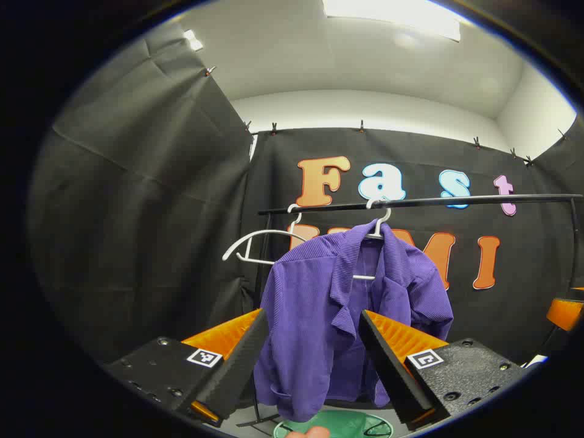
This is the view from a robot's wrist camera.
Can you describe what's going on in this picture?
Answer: A gripper with two black and orange fingers is facing a purple garment hanging from a black clothes rail. An empty white hanger is next to the garment. Behind them is a black fabric backdrop decorated with large colorful letters.
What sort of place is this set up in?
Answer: It is an indoor space with black fabric hung around it and a white ceiling above.
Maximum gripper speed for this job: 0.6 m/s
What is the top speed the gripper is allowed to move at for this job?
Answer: The gripper may move at up to 0.6 m/s.
How far are the surface at (343, 137) and the shirt at (348, 310) from each other in millimeters? A rough figure will do.
Answer: Approx. 1014 millimeters.
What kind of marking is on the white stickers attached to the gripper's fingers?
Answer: Black-and-white square marker patterns
In this picture, how far from the camera is the shirt at (348, 310) in millimeters? A rough figure will do.
Answer: Approx. 304 millimeters.
